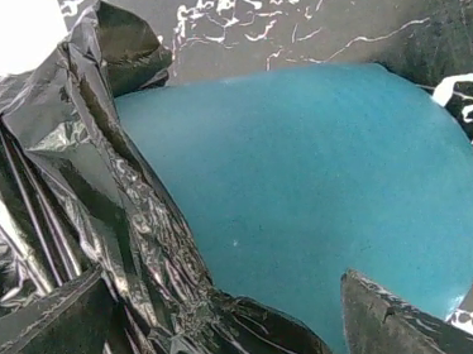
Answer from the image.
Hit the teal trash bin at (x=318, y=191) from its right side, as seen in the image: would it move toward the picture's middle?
yes
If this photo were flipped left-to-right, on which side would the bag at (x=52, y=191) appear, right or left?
right
